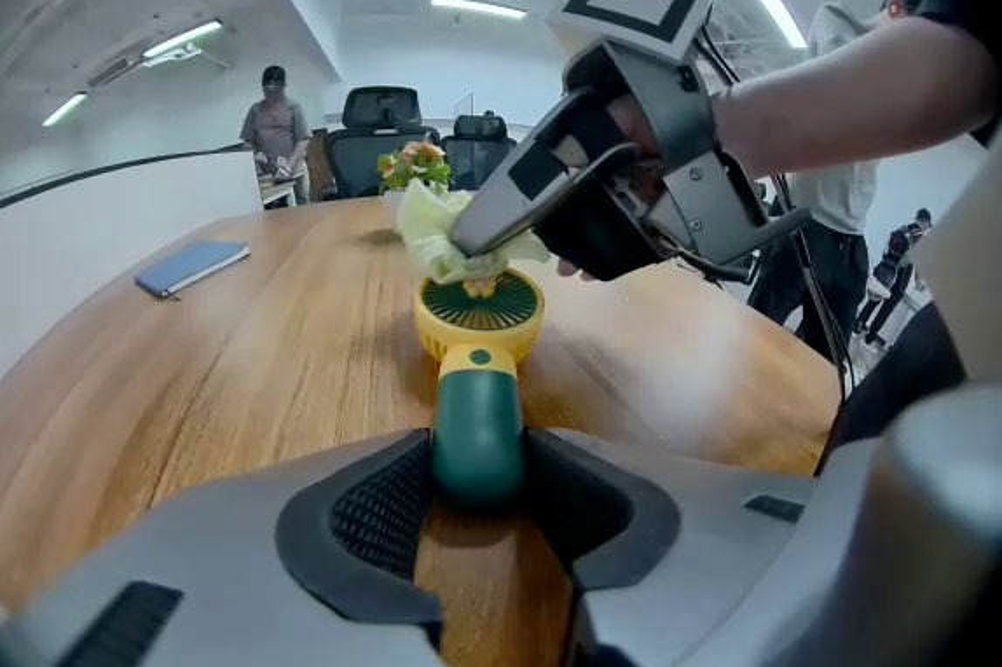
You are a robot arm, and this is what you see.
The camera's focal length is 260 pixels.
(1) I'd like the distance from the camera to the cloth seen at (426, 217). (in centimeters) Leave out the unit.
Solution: 16
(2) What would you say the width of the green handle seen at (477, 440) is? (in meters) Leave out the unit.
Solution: 0.03
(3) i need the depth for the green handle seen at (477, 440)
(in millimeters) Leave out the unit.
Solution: 91
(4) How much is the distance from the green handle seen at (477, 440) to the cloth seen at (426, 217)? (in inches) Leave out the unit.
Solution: 5
